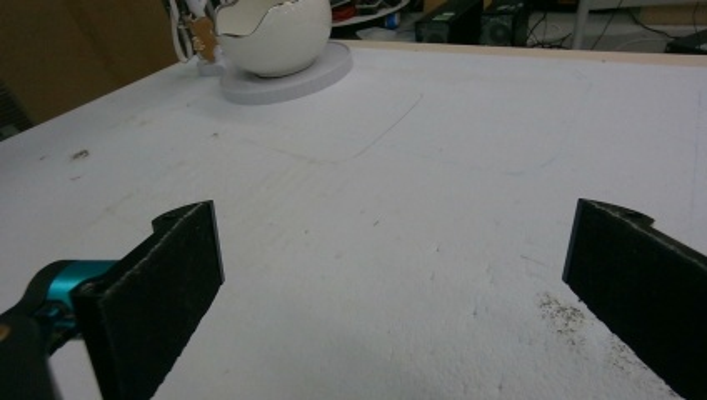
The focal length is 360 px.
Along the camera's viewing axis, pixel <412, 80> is 0.380 m out.
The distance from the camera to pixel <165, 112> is 0.438 m.
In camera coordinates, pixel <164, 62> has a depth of 1.825 m.
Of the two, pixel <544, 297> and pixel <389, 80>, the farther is pixel <389, 80>.
